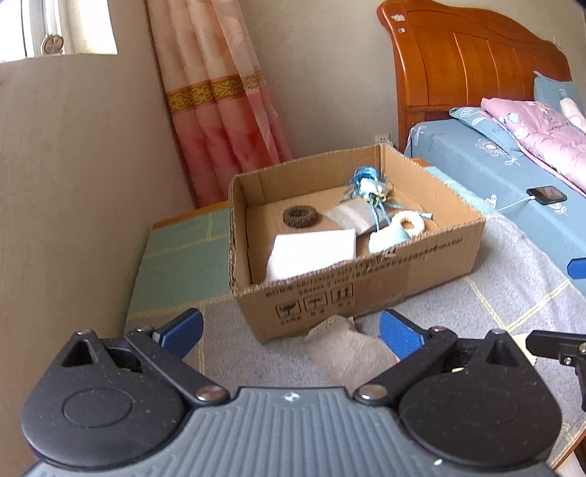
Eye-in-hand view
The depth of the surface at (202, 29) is 58 centimetres.
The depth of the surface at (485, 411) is 4 centimetres.
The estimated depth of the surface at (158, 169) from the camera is 57 centimetres.
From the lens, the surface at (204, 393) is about 6 centimetres away.
